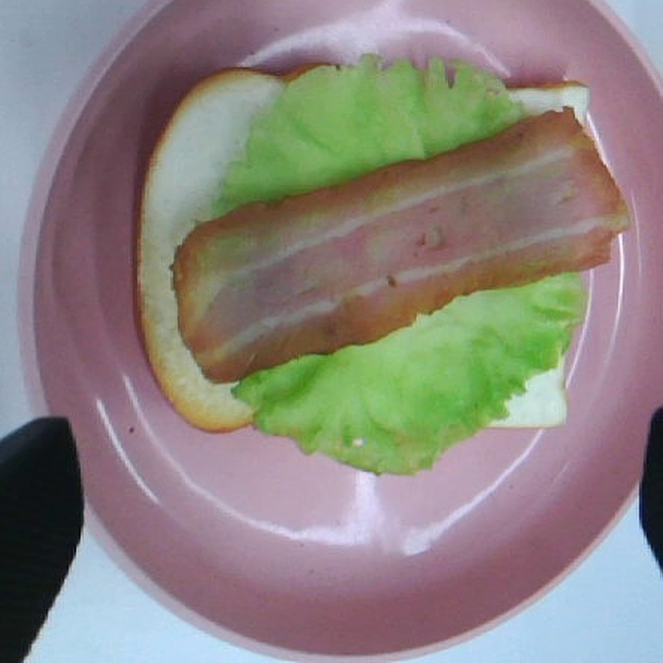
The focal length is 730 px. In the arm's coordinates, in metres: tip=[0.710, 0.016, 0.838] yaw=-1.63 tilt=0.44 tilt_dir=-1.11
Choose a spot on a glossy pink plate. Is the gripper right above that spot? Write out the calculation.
Glossy pink plate: pixel (296, 554)
Spot straight below the gripper: (248, 356)
Gap right in the image ≈ 0.021 m
Gap up in the image ≈ -0.070 m
Image right, in the arm's axes = (cos(yaw), sin(yaw)) = (cos(-1.63), sin(-1.63)) = (-0.059, -0.998)
Image up, in the arm's axes = (-sin(yaw), cos(yaw)) = (0.998, -0.059)
Move = gap right * image right + gap up * image up = 0.021 * (-0.059, -0.998) + (-0.070) * (0.998, -0.059) = (-0.071, -0.017) m
New position = tip + move = (0.710, 0.016) + (-0.071, -0.017) = (0.639, -0.001) m
Length of the move = sqrt((-0.071)^2 + (-0.017)^2) = 0.073 m
Lined up (within 0.02 m)? 0.073 >= 0.02, so no
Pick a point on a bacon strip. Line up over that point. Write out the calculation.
Bacon strip: pixel (329, 268)
Spot straight below the gripper: (248, 356)
Gap right in the image ≈ 0.021 m
Gap up in the image ≈ 0.022 m
Image right, in the arm's axes = (cos(yaw), sin(yaw)) = (cos(-1.63), sin(-1.63)) = (-0.059, -0.998)
Image up, in the arm's axes = (-sin(yaw), cos(yaw)) = (0.998, -0.059)
Move = gap right * image right + gap up * image up = 0.021 * (-0.059, -0.998) + 0.022 * (0.998, -0.059) = (0.021, -0.022) m
New position = tip + move = (0.710, 0.016) + (0.021, -0.022) = (0.731, -0.006) m
Length of the move = sqrt(0.021^2 + (-0.022)^2) = 0.030 m
Already lined up (within 0.02 m)? 0.030 >= 0.02, so no
